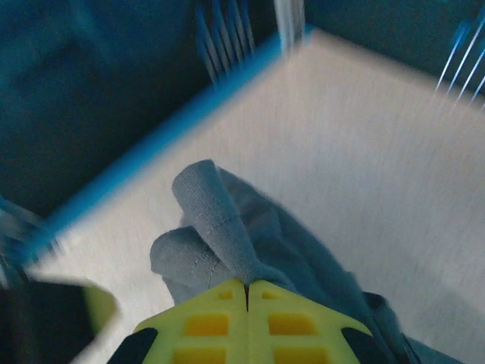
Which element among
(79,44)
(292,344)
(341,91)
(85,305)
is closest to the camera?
(292,344)

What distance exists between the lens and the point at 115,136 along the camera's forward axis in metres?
0.539

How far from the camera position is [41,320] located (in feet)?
0.490

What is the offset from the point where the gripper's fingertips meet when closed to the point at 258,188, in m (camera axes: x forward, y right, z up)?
(0.376, 0.022, 0.029)

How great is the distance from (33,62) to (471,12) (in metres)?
0.587

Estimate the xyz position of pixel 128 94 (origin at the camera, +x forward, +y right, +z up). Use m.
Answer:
(0.508, -0.198, 0.156)

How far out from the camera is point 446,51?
1.458ft

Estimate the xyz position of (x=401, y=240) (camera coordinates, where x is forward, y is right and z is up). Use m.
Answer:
(0.382, 0.205, -0.071)

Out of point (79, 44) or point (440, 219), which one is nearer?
point (440, 219)

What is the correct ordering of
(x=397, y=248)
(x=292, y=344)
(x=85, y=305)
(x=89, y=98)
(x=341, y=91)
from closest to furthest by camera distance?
(x=292, y=344), (x=85, y=305), (x=397, y=248), (x=89, y=98), (x=341, y=91)

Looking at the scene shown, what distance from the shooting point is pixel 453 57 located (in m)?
0.442

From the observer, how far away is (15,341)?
0.143 m

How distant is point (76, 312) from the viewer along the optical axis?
6.45 inches

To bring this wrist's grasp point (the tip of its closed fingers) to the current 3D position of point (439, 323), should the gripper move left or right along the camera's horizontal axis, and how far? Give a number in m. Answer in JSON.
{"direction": "right", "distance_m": 0.218}

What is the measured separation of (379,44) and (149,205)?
0.493m

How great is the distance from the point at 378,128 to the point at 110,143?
1.524ft

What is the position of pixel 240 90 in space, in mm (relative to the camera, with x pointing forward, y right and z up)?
(600, -8, 193)

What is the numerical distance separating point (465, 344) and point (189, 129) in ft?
1.671

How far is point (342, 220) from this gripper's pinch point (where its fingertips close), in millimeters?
347

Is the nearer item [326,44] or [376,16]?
[376,16]

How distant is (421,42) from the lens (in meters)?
0.464

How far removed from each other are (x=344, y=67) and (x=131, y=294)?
1.755 ft

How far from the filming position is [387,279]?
36.3 centimetres

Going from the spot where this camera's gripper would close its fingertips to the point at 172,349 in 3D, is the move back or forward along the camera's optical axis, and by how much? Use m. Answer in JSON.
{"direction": "back", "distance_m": 0.036}

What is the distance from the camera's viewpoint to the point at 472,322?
0.323m

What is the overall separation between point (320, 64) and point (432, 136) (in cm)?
24.7

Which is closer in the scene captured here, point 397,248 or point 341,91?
point 397,248
